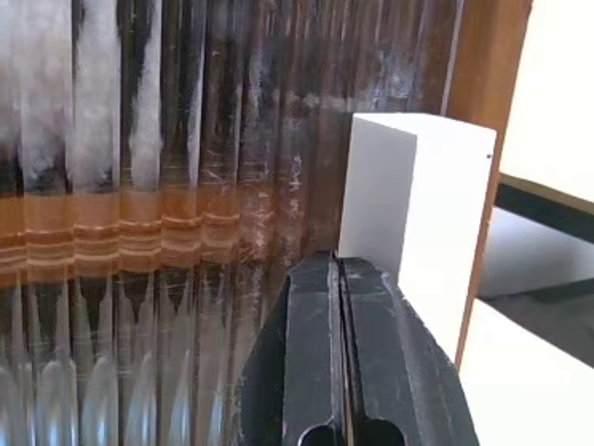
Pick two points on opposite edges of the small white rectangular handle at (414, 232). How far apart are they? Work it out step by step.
Actual size ≈ 2.5 cm
Endpoints: (342, 221), (476, 243)
Apparent size = sqrt((476 - 342)^2 + (243 - 221)^2) = 136 px
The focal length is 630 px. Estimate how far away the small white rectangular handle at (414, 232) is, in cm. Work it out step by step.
Depth = focal length * actual size / apparent size = 630 * 2.5 / 136 = 11.6 cm
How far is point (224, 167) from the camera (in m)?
0.14
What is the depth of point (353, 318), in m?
0.09
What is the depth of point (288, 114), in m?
0.13
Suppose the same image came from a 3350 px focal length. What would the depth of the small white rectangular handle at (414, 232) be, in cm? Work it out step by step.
Depth = focal length * actual size / apparent size = 3350 * 2.5 / 136 = 61.6 cm
